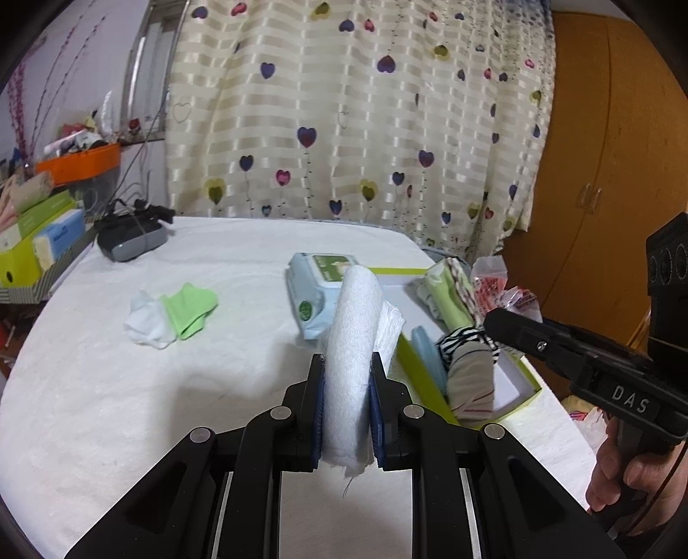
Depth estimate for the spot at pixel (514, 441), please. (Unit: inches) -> ~2.2in.
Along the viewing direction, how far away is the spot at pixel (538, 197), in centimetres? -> ~82.0cm.
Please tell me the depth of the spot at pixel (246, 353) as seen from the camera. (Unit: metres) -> ~0.269m.
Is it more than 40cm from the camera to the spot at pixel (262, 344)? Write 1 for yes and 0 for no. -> 0
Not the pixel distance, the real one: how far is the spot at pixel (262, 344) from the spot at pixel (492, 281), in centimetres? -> ~24.0cm.
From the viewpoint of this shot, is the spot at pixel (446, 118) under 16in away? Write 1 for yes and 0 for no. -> 0
